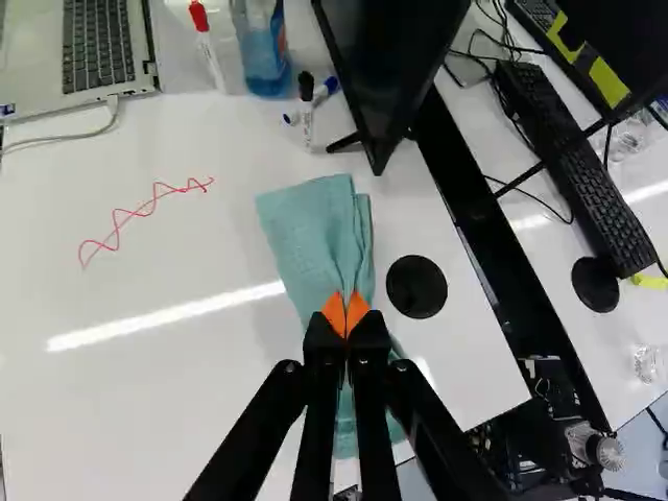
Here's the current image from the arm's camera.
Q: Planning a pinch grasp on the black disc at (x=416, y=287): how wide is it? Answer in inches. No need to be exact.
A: I'd estimate 3 inches.
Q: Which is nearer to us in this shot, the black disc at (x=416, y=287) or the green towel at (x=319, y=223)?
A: That would be the green towel.
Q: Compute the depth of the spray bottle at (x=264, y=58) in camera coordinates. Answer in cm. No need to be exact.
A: It's about 35 centimetres away.
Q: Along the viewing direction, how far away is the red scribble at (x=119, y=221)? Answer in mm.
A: Maybe 319 millimetres.
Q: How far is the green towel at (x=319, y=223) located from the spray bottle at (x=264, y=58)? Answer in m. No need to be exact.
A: About 0.31 metres.
